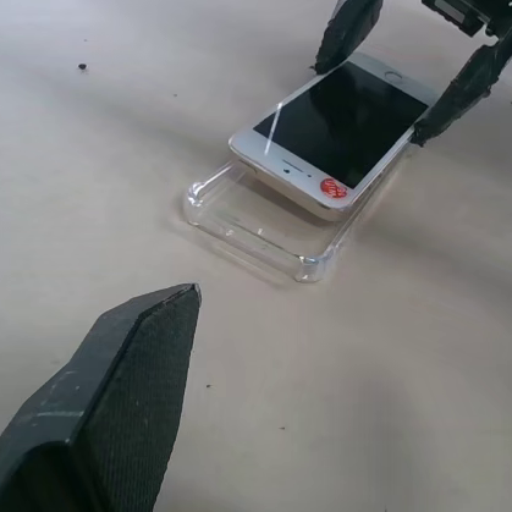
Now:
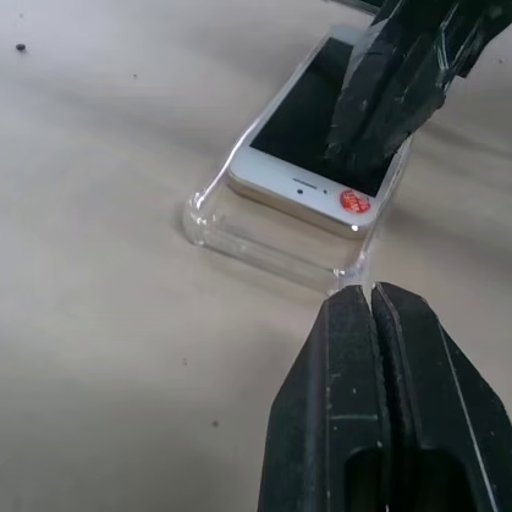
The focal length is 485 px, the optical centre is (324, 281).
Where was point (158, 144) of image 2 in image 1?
[175, 145]
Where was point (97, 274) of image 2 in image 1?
[101, 238]
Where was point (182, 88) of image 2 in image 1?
[206, 103]
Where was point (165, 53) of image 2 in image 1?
[198, 74]
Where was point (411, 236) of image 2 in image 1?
[385, 241]
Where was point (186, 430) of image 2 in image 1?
hidden
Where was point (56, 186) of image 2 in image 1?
[84, 169]
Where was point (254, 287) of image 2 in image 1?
[232, 265]
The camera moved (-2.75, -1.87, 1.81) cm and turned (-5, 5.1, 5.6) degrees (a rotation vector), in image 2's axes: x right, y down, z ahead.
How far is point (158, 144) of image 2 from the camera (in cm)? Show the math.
Same point in image 1: (175, 145)
Lens distortion: small
With the camera's turn undone = (175, 145) rotated by (5, -5.1, -5.6) degrees = (106, 111)
Disparity in x = 106 - 158 = -52 px
Pixels from centre = 106 - 324 = -218 px
Depth = (focal length · move right - pixels from centre · move ahead) / disparity = (485 · (-2.75) - (-218) · 1.81) / (-52) = (-1333.75 - (-394.58)) / (-52) = -939.17 / (-52) = 18.1 cm
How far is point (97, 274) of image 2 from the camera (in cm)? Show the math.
Same point in image 1: (101, 238)
Lens distortion: small
With the camera's turn undone = (101, 238) rotated by (5, -5.1, -5.6) degrees = (38, 217)
Disparity in x = 38 - 97 = -59 px
Pixels from centre = 38 - 324 = -286 px
Depth = (focal length · move right - pixels from centre · move ahead) / disparity = (485 · (-2.75) - (-286) · 1.81) / (-59) = (-1333.75 - (-517.66)) / (-59) = -816.09 / (-59) = 13.8 cm
